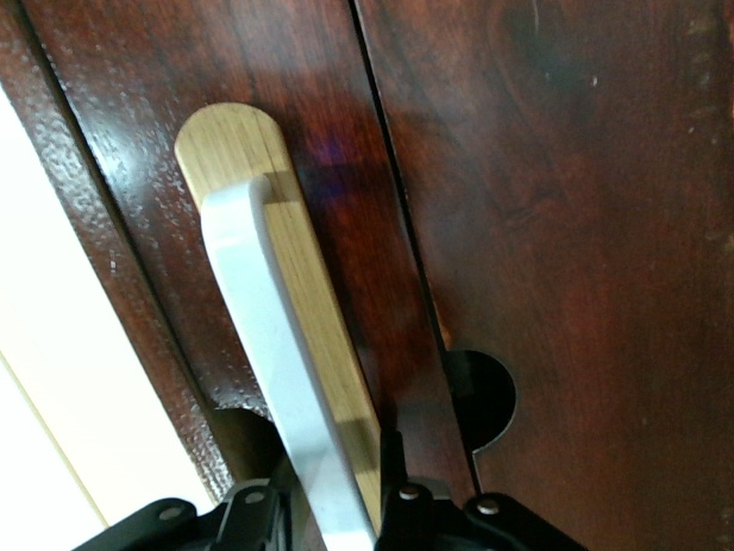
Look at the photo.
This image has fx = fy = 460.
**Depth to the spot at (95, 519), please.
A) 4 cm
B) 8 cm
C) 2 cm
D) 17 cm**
D)

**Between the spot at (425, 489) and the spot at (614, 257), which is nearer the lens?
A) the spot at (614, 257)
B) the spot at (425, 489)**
B)

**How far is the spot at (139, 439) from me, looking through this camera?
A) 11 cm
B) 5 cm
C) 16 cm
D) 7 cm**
C)

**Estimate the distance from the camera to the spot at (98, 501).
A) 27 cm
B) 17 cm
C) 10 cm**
B)

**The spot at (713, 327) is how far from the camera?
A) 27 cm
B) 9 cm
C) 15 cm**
C)

